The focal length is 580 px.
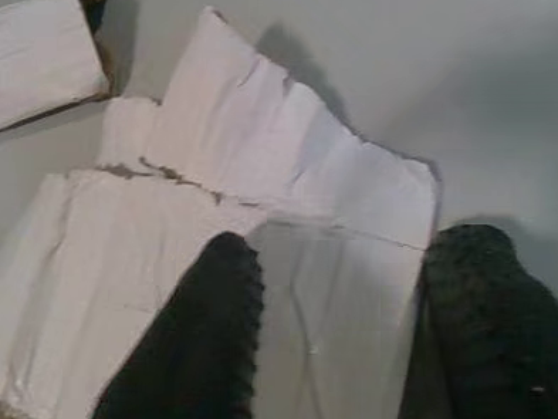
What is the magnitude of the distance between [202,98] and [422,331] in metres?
0.062

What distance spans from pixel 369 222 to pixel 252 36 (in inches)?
2.07

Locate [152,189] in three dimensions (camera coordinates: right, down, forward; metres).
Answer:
(-0.026, -0.004, 0.121)

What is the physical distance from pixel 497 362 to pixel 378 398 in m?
0.028

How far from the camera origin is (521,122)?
0.322 ft

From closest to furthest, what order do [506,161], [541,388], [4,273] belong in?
[541,388]
[506,161]
[4,273]

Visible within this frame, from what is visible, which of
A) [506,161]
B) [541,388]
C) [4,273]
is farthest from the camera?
[4,273]

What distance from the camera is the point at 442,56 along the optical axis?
0.109m

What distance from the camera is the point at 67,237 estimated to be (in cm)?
12.3

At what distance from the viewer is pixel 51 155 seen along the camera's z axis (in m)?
0.141

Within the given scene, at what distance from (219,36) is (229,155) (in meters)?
0.025

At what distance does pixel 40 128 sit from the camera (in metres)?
0.145

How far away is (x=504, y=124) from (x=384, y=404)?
5.2cm

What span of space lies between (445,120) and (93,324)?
78 millimetres

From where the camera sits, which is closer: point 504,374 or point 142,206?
point 504,374

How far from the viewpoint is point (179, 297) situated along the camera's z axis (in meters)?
0.082

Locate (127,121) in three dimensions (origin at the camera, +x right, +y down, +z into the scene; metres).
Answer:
(-0.034, -0.019, 0.130)

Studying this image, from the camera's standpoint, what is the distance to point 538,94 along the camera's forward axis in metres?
0.099

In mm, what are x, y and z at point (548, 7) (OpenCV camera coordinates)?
(49, -37, 104)

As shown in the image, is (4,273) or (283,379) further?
(4,273)

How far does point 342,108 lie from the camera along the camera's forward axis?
0.371 feet

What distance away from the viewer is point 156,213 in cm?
11.9

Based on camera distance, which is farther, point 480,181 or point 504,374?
point 480,181
